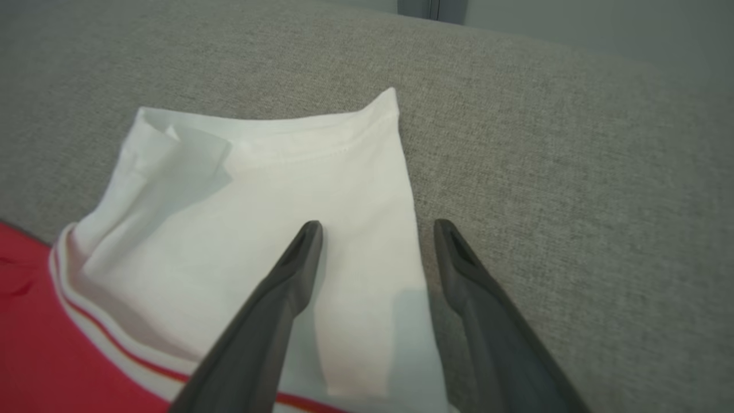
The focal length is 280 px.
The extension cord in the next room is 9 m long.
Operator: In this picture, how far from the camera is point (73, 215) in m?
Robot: 0.112 m
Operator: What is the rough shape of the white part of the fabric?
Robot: It is roughly rectangular.
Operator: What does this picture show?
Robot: Two dark gripper fingers are above a piece of white and red fabric lying on a grey textured surface.
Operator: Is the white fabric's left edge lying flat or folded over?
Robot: It is folded over.
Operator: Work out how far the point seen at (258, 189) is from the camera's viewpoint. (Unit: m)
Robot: 0.114 m
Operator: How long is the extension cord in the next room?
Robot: 9 m
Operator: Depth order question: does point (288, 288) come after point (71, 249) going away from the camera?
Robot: no
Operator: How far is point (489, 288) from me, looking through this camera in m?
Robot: 0.073 m
